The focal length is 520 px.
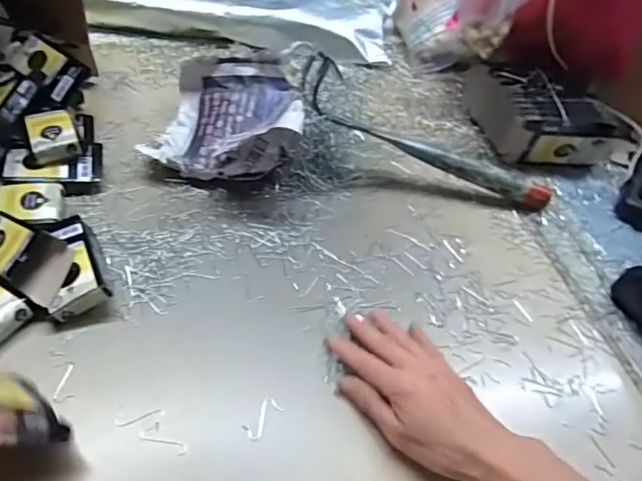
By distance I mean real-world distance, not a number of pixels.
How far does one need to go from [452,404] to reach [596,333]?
20.4 centimetres

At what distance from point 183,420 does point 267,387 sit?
0.072m

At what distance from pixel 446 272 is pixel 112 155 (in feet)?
1.278

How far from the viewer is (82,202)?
52.0cm

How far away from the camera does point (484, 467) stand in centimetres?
35.7

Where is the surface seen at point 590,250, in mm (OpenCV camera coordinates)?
(279, 11, 590)

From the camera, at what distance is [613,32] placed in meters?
0.631

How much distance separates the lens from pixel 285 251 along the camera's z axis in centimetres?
52.4

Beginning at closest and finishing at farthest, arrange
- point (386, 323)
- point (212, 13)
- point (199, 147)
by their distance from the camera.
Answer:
point (386, 323) < point (199, 147) < point (212, 13)

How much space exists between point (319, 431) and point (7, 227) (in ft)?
1.052

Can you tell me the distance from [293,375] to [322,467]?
3.00 inches

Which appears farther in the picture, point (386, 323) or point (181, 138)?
point (181, 138)

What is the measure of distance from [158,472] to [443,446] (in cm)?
20.2

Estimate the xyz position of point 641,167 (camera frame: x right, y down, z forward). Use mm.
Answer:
(381, -87, 685)

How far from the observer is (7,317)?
0.398 m

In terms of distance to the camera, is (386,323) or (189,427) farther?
(386,323)

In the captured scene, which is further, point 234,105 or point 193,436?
point 234,105

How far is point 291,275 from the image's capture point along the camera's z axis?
503 millimetres

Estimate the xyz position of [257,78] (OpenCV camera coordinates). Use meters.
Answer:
(-0.080, -0.197, 0.634)

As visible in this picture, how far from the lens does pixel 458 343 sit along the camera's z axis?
19.08 inches

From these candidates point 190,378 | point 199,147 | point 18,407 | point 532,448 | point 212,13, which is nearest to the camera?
point 18,407

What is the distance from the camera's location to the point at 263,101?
61.7 cm

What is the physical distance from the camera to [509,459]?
0.357 meters
